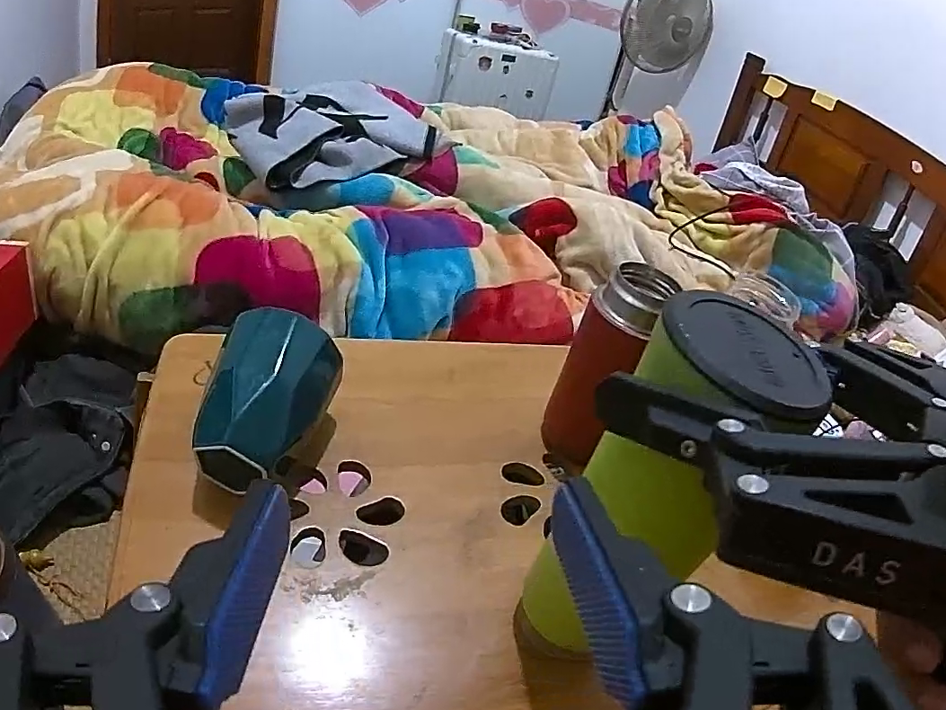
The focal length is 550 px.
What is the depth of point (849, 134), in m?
1.084
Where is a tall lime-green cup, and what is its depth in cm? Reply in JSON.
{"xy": [714, 348], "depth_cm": 14.5}
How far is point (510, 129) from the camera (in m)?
1.220
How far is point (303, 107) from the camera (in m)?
0.798
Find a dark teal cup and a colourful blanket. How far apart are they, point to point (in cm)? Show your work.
Dark teal cup: at (275, 380), depth ≈ 27.4 cm
Colourful blanket: at (135, 206), depth ≈ 50.6 cm
Gap across the image ≈ 27.9 cm
Depth gap = 50.6 - 27.4 = 23.2 cm
Distance = sqrt(gap across the image^2 + depth gap^2) = sqrt(27.9^2 + 23.2^2) = 36.3 cm
